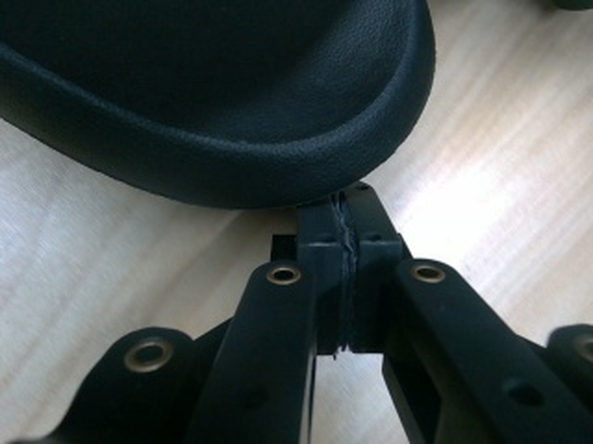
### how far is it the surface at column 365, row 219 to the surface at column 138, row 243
about 0.058 meters

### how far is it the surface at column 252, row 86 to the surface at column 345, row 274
about 0.042 meters

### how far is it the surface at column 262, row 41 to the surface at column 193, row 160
about 0.030 meters

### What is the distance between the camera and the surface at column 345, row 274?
about 0.082 meters

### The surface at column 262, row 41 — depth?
about 0.083 meters

